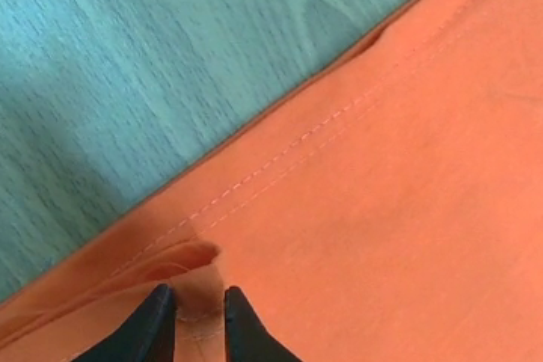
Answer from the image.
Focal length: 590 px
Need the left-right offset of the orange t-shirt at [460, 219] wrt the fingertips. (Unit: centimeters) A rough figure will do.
Roughly 9 cm to the right.
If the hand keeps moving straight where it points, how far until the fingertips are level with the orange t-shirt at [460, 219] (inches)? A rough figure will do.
It's 2 in.
